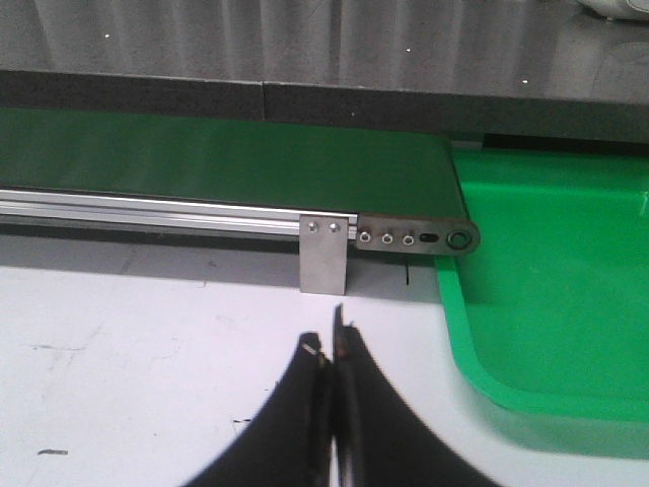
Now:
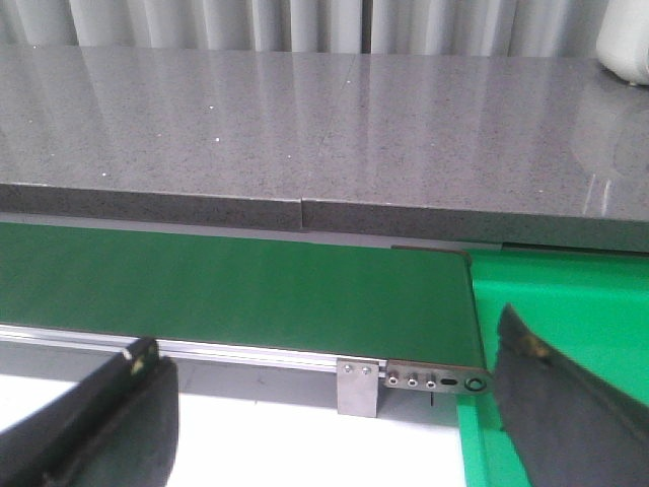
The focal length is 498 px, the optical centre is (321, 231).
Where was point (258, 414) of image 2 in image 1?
[207, 293]
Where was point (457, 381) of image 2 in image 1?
[439, 237]
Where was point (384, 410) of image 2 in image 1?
[354, 289]
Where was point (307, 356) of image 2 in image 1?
[265, 213]
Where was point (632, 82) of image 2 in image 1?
[609, 17]
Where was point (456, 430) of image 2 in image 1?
[438, 306]
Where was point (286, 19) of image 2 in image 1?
out of view
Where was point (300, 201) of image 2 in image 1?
[262, 84]
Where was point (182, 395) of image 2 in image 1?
[116, 276]
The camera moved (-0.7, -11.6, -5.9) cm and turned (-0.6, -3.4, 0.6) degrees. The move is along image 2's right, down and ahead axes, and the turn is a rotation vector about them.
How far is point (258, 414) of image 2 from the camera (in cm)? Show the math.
Same point in image 1: (207, 293)
Lens distortion: small
Without the rotation = (207, 293) rotated by (0.6, 3.4, -0.6) degrees = (238, 288)
Disparity in y = 288 - 414 = -126 px
Pixels from centre = 288 - 231 = 57 px
Depth = (focal length * move down - pixels from centre * move ahead) / disparity = (498 * (-11.6) - 57 * (-5.9)) / (-126) = (-5776.8 - (-336.3)) / (-126) = -5440.5 / (-126) = 43.2 cm
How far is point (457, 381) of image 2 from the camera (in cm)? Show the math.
Same point in image 1: (439, 237)
Lens distortion: small
Without the rotation = (439, 237) rotated by (0.6, 3.4, -0.6) degrees = (471, 230)
Disparity in y = 230 - 381 = -151 px
Pixels from centre = 230 - 231 = -1 px
Depth = (focal length * move down - pixels from centre * move ahead) / disparity = (498 * (-11.6) - (-1) * (-5.9)) / (-151) = (-5776.8 - 5.9) / (-151) = -5782.7 / (-151) = 38.3 cm
